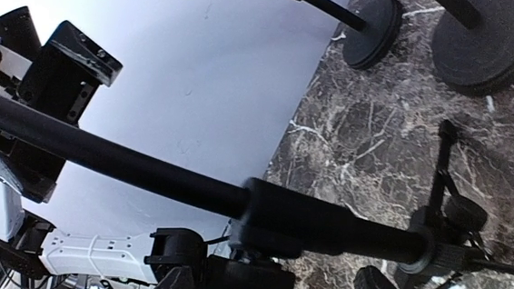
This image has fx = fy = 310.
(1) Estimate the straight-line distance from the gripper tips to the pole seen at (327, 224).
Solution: 26 millimeters
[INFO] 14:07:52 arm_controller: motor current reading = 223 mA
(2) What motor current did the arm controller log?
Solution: 223 mA
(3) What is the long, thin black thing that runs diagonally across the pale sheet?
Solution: It is a black pole, which runs into a thicker black sleeve.
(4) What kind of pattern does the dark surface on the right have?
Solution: It has a marble-like pattern with pale, irregular veins running through brownish grey.
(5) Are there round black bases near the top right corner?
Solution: Yes, there are.
